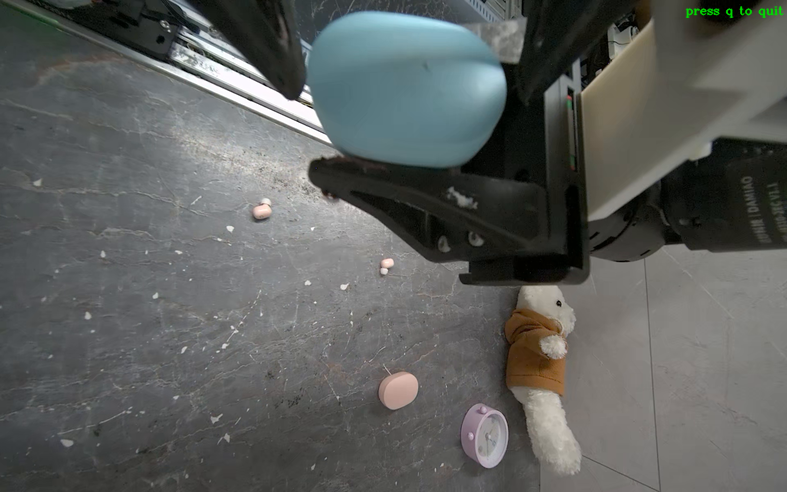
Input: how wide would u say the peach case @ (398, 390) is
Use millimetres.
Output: 62 millimeters
